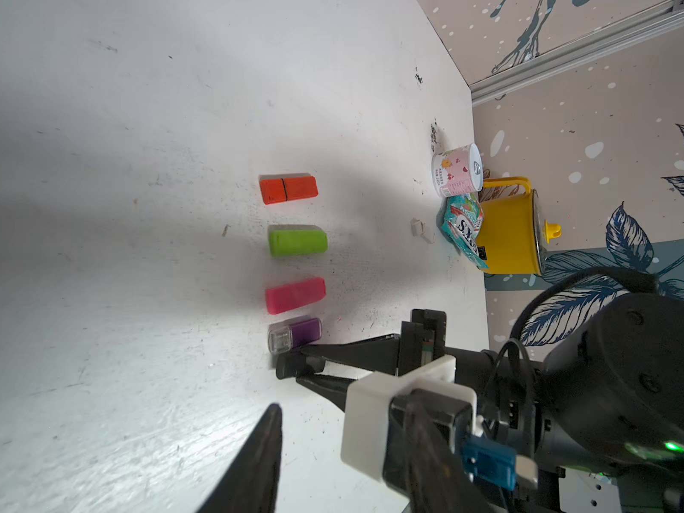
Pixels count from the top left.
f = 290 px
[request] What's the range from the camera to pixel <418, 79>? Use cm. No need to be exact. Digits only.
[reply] 47
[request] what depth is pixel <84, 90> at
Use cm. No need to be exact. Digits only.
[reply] 14
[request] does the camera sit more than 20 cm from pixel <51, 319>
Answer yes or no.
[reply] No.
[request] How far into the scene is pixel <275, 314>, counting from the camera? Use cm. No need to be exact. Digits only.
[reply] 21
